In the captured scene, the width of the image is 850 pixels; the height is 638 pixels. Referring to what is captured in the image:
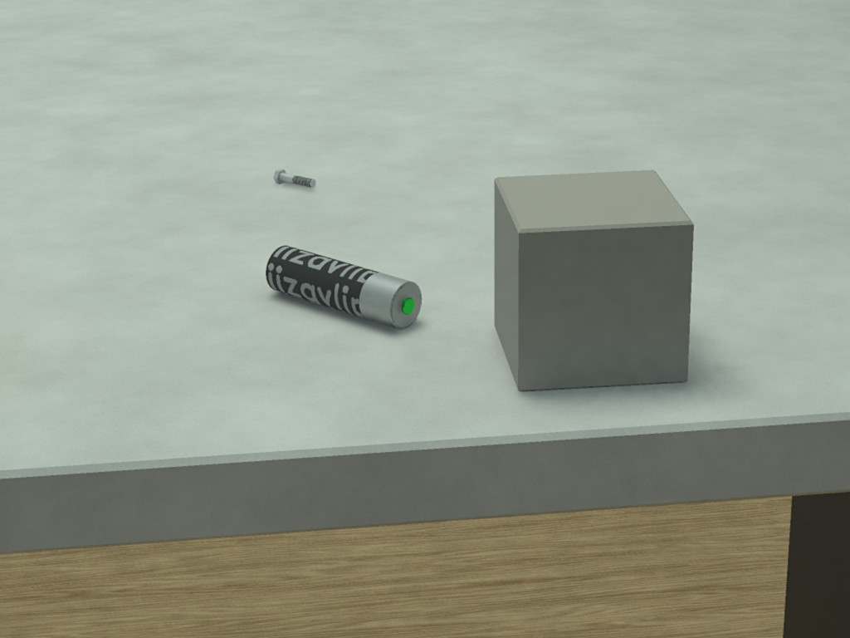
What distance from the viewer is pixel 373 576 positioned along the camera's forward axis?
2.43 m

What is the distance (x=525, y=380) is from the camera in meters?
0.64

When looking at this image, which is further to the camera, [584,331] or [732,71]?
[732,71]

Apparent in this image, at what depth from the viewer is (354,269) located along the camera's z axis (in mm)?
709

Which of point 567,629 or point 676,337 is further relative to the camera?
point 567,629

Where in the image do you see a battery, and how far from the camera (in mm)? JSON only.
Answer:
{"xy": [344, 287], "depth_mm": 706}

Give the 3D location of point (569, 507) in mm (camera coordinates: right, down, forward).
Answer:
(48, 63, 626)

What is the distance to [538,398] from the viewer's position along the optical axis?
0.64 meters

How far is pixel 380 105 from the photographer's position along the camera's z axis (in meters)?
0.99

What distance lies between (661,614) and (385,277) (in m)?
1.70

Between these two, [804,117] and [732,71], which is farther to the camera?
[732,71]

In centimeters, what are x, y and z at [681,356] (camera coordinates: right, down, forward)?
(8.8, 1.3, 64.7)

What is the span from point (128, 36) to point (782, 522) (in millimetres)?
1614

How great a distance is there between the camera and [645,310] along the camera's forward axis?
0.64 m

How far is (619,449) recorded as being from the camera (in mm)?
620

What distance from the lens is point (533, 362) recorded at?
64.2 centimetres

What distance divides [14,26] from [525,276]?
0.64m

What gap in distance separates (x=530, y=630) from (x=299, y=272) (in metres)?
1.64
